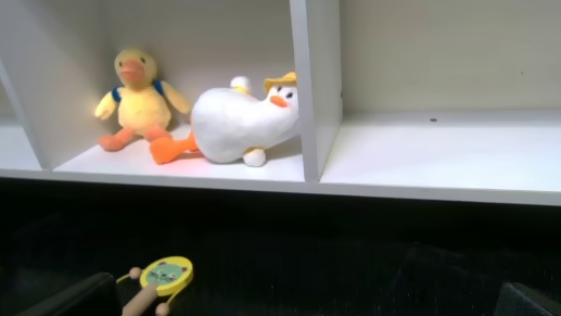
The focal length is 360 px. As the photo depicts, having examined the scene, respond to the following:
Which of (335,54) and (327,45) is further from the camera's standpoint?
(335,54)

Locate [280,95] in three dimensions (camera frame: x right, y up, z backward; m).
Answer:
(0.000, 0.060, -0.345)

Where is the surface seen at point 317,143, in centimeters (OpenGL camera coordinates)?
(3.2, 1.2, -30.6)

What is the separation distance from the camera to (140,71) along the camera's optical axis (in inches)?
17.67

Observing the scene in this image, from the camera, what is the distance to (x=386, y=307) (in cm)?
29.1

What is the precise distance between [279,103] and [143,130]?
0.21 meters

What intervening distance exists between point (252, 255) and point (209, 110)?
155 mm

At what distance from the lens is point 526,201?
272 millimetres

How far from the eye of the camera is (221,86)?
49.1 cm

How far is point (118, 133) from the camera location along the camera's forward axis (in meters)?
0.45

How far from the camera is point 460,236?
0.36 meters

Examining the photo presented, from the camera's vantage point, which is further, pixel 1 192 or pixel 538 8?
pixel 1 192

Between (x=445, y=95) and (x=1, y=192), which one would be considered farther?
(x=1, y=192)

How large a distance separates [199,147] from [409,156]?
0.700ft

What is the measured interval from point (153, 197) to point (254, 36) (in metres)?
0.26

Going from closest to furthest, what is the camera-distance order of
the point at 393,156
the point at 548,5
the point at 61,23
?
the point at 393,156 → the point at 548,5 → the point at 61,23

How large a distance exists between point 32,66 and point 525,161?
1.657ft

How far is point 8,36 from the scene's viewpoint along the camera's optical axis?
367mm

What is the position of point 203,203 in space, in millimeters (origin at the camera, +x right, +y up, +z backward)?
(-104, -62, -479)

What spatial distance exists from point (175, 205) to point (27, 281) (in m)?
0.18

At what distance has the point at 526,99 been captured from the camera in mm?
428

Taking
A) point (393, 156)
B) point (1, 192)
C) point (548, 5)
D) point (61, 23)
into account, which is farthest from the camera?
point (1, 192)

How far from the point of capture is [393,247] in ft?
1.18
